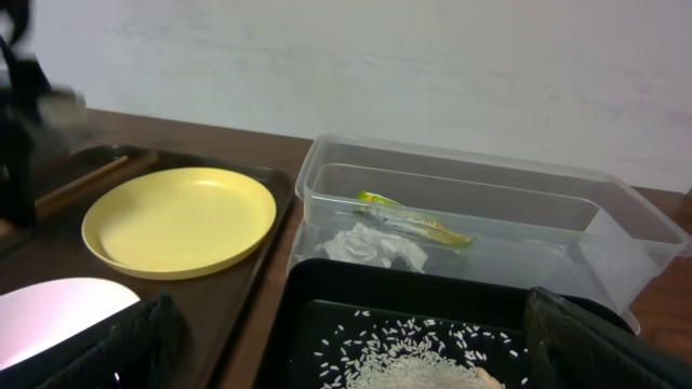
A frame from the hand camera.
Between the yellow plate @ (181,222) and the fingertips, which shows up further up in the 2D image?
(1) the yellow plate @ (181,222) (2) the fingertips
1
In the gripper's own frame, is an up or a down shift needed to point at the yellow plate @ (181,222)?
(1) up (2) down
2
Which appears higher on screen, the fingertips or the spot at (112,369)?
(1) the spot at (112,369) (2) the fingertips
2
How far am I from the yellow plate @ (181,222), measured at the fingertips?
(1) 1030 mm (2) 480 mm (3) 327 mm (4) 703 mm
3
